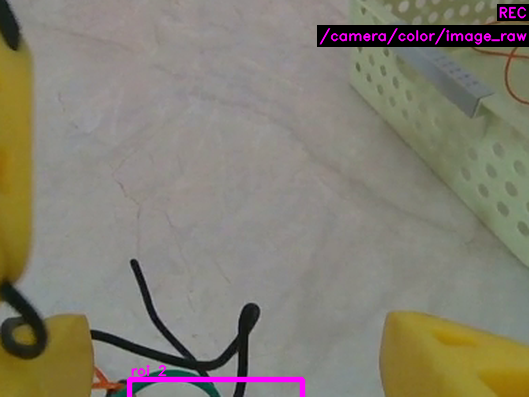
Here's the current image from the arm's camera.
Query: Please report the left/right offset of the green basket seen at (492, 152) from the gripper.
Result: 0.135 m right
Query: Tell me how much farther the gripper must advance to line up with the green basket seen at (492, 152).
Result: 0.177 m
